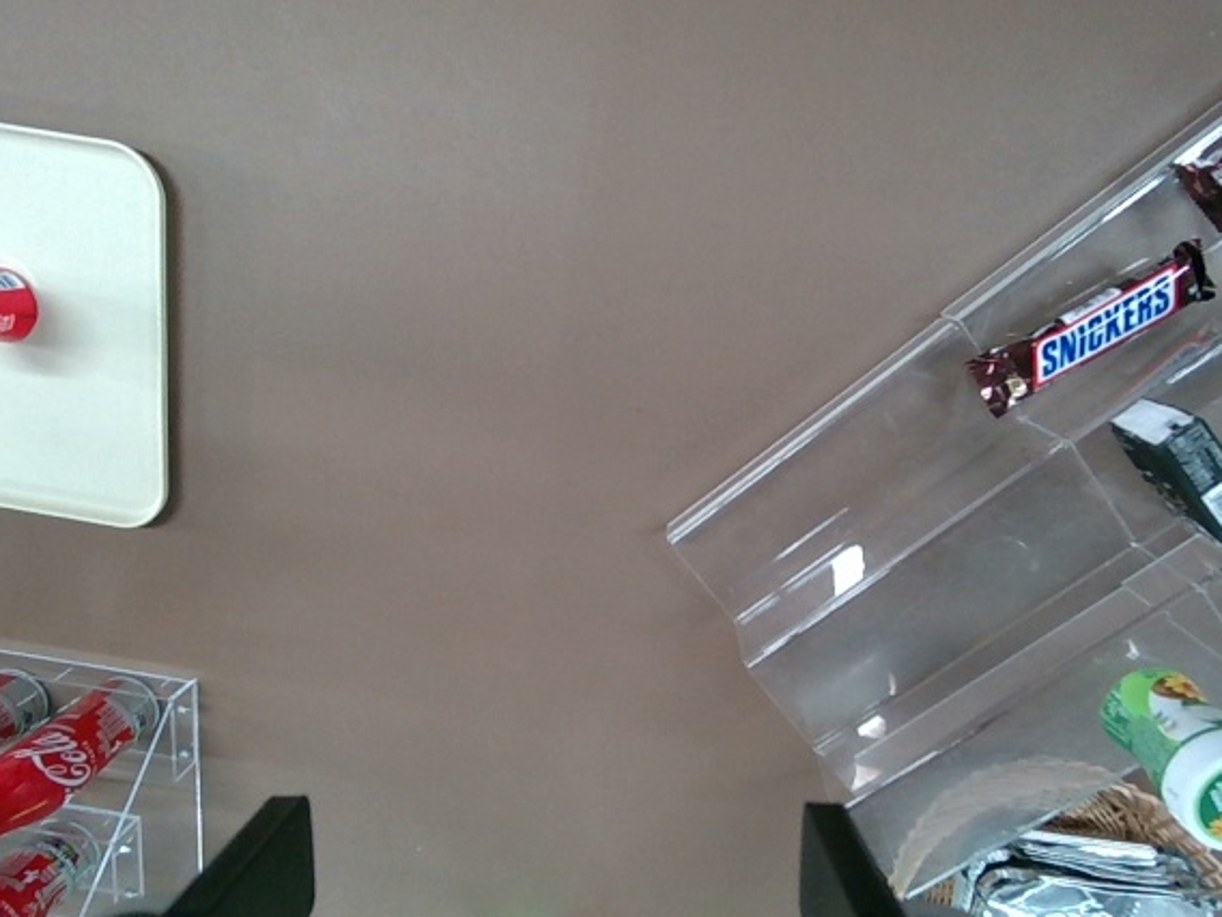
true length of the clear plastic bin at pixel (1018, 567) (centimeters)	26.0
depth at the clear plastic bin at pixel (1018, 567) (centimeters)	59.2
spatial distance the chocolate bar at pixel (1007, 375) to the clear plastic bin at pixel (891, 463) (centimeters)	9.8
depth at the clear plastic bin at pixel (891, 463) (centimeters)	57.2
